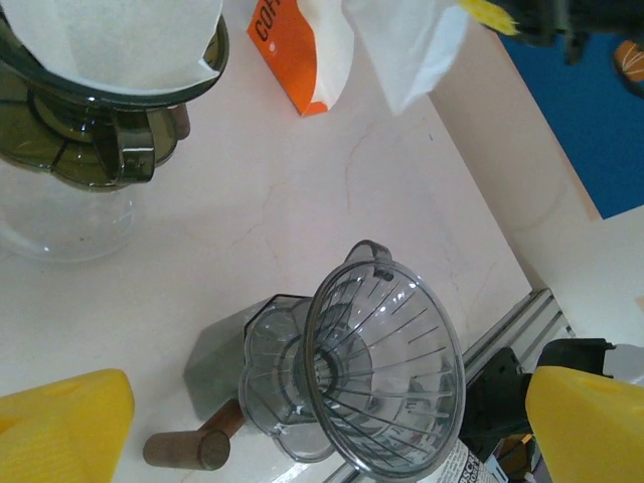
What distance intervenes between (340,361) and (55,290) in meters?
0.20

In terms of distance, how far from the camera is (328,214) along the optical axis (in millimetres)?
447

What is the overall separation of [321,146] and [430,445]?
1.207ft

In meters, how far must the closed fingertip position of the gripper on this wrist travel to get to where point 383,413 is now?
0.14

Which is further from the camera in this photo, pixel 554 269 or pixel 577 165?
pixel 554 269

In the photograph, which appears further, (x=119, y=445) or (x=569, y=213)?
(x=569, y=213)

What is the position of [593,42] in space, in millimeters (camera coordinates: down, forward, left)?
(-287, 568, -392)

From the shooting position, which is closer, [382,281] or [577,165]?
[382,281]

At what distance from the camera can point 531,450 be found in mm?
479

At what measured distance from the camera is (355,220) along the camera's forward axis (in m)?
0.47

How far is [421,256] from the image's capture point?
0.52 meters

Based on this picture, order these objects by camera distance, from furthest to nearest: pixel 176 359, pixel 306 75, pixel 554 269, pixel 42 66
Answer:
pixel 554 269
pixel 306 75
pixel 176 359
pixel 42 66

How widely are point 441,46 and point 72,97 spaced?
271mm

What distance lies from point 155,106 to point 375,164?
0.41 metres

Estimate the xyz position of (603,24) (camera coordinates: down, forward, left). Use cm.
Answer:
(-13.5, 24.5, -17.5)

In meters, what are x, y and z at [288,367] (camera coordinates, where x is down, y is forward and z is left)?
(0.076, 0.236, 0.020)

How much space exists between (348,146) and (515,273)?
355 millimetres

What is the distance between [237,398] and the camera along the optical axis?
24.1 cm

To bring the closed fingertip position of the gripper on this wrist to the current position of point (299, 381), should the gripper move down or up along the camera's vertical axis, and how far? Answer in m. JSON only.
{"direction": "down", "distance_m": 0.034}

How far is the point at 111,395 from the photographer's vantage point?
8.6 centimetres

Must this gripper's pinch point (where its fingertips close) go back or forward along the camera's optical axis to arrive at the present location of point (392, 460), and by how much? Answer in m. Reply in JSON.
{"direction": "forward", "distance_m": 0.086}

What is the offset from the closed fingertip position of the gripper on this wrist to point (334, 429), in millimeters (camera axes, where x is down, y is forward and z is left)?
(42, 66, -3)

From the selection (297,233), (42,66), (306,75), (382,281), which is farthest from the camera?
(306,75)

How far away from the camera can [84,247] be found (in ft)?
0.95

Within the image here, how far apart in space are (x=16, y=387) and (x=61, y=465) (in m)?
0.22

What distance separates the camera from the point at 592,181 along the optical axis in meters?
0.61

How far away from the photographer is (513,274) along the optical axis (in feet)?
2.09
